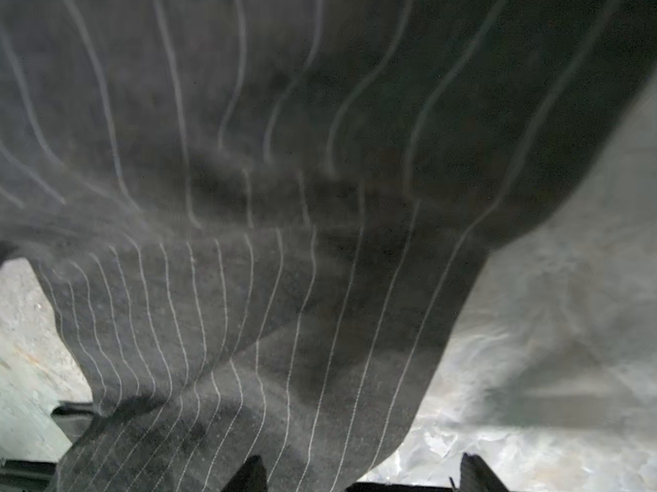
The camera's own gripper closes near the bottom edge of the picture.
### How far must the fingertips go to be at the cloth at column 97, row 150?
~92mm.

